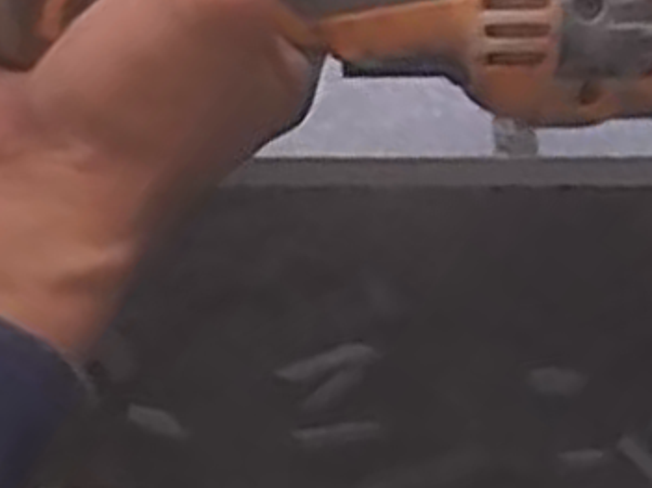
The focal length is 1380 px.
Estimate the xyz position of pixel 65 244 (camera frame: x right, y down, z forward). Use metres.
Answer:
(-0.063, 0.000, 0.357)

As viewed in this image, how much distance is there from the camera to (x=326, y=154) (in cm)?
55.4

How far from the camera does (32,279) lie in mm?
354

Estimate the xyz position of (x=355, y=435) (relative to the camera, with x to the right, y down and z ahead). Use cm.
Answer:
(1.5, 9.7, 70.1)

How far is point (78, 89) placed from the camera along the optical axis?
36.7 centimetres

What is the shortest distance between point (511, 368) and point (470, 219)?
4.20 inches

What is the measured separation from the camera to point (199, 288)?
78.5cm

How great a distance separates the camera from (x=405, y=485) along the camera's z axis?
2.216ft

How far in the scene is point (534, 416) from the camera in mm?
686

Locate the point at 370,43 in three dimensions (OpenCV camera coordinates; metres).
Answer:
(0.013, -0.057, 0.404)

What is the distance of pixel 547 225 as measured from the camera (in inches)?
30.03

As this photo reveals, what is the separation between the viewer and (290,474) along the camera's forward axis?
69.2cm

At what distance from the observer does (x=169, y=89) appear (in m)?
0.363
